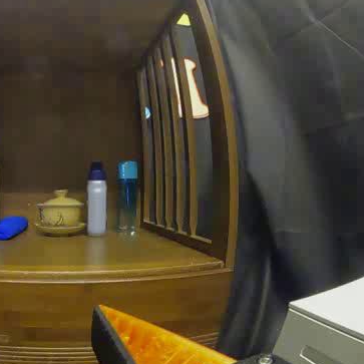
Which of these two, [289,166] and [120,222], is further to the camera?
[289,166]

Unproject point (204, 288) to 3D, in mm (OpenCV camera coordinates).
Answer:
(33, 126, 342)

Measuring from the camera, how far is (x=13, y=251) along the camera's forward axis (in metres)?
0.364

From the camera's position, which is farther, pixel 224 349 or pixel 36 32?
pixel 224 349

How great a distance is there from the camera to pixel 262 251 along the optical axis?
129.6 centimetres

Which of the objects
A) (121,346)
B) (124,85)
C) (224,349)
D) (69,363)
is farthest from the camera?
(224,349)

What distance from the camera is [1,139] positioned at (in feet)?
1.931

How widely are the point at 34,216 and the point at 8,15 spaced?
443 millimetres

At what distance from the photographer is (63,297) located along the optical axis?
285 mm

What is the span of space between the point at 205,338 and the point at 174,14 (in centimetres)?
48.6

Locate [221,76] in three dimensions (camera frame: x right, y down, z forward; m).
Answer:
(0.054, -0.129, 0.356)

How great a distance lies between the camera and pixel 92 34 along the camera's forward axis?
47.6 cm

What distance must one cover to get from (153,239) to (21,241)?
203mm

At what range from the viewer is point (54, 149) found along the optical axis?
631 mm

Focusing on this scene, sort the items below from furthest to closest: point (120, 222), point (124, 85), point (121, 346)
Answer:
point (124, 85), point (120, 222), point (121, 346)

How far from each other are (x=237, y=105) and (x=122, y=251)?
3.443 feet

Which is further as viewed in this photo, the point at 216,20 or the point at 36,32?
the point at 216,20

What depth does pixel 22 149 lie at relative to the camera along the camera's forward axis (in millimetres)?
606

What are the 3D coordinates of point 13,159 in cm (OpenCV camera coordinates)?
(-33.7, -5.2, 59.8)

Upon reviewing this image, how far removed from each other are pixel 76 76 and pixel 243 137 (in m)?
0.805

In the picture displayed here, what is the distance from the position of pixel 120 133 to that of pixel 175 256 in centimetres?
38.4

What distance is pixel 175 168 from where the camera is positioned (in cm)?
49.8

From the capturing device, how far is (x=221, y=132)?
36.3 cm
